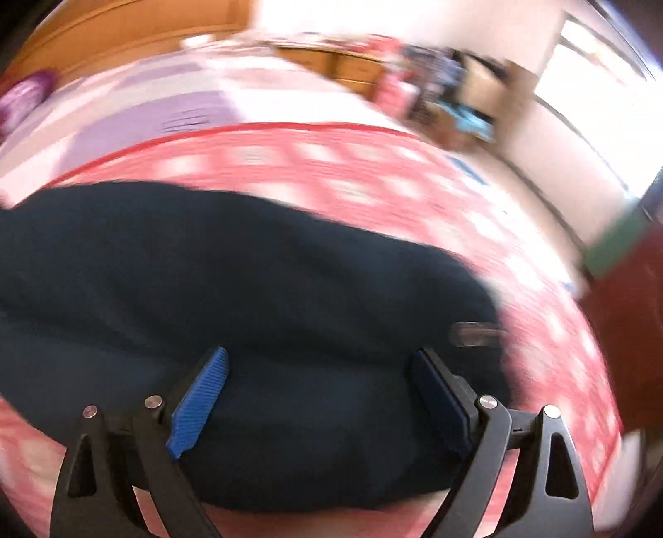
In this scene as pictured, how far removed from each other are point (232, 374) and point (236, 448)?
0.034 metres

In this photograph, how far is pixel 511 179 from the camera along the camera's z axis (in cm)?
198.7

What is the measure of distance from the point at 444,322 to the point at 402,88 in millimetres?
1984

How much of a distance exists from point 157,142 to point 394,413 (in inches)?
13.57

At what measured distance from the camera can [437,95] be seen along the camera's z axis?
1568mm

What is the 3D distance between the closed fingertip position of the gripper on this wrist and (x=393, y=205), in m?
0.165

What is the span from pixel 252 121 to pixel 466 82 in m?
2.343

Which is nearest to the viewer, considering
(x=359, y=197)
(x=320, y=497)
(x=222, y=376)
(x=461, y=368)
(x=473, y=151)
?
(x=320, y=497)

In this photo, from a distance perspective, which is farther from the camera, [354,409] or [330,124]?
[330,124]

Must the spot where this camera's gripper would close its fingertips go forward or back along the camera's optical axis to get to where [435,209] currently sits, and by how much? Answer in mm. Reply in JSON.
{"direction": "forward", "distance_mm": 124}

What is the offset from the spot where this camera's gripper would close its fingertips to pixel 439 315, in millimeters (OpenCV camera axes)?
(61, -17, 0)

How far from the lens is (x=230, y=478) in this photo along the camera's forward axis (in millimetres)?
71

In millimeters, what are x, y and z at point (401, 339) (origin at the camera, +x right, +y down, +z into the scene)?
(38, 30, 122)

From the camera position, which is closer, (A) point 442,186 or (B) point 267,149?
(B) point 267,149

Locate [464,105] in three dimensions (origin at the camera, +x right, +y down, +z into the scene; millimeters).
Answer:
(1274, -1612, 1684)

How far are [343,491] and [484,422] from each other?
59 mm

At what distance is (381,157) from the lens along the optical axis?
0.966 ft

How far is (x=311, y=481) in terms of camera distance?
3.00 inches

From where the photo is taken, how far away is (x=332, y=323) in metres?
0.119

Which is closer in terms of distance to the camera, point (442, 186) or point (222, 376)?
point (222, 376)

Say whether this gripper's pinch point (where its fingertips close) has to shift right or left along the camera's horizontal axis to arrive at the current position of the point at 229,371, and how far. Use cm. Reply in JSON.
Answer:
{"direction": "left", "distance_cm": 4.4}

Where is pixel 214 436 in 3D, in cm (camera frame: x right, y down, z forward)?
(-4.4, 6.2, 8.1)

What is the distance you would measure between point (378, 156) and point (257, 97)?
26.0 cm

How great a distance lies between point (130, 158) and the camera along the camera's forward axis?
20.0 centimetres

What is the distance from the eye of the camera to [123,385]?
80 mm

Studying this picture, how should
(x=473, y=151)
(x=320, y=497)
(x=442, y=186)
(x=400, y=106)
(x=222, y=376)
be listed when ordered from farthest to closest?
1. (x=473, y=151)
2. (x=400, y=106)
3. (x=442, y=186)
4. (x=222, y=376)
5. (x=320, y=497)

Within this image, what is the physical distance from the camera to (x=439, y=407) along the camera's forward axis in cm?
8.3
